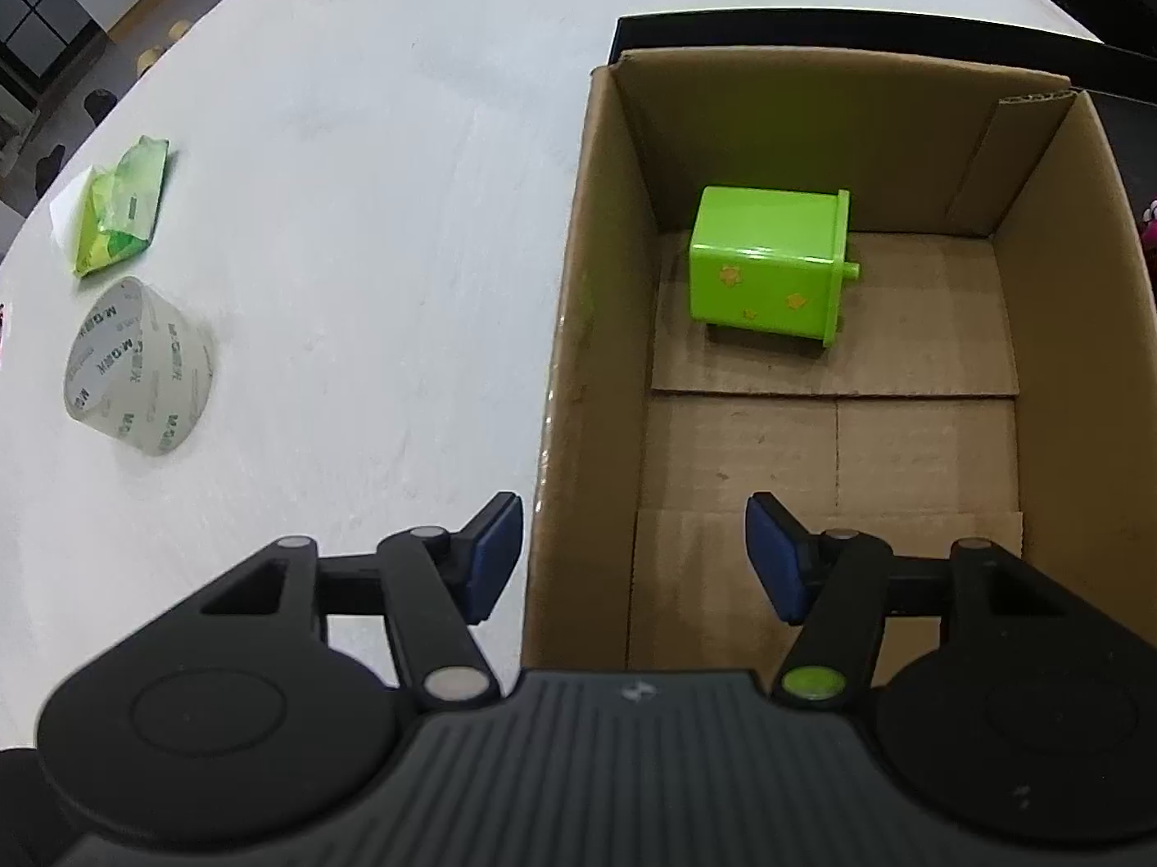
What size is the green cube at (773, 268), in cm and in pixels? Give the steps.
True size: about 4.6 cm
Edges: (771, 331), (777, 190)
Size in pixels = sqrt((777 - 771)^2 + (331 - 190)^2) = 141 px
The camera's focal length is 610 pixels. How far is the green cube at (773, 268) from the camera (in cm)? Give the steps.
Depth = focal length * true size / size in pixels = 610 * 4.6 / 141 = 19.9 cm
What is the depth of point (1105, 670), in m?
0.050
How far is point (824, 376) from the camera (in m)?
0.212
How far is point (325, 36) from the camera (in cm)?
36.8
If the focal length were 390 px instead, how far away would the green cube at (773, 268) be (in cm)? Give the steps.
Depth = focal length * true size / size in pixels = 390 * 4.6 / 141 = 12.7 cm
